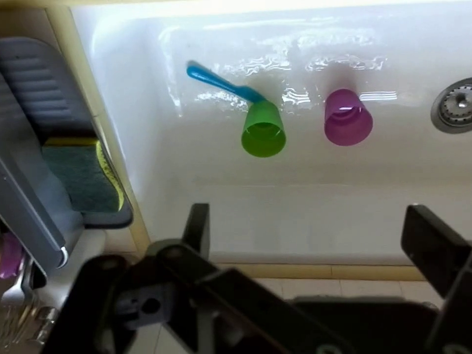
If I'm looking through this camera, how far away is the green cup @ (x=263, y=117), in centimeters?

61.6 centimeters

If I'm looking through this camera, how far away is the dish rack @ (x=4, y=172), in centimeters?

38.9 centimeters

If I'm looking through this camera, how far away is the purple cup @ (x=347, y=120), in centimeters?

58.5 centimeters

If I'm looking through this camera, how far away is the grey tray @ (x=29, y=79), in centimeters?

42.4 centimeters

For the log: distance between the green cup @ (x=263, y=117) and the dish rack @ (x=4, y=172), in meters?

0.386 meters

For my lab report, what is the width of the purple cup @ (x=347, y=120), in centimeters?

7.3 centimeters

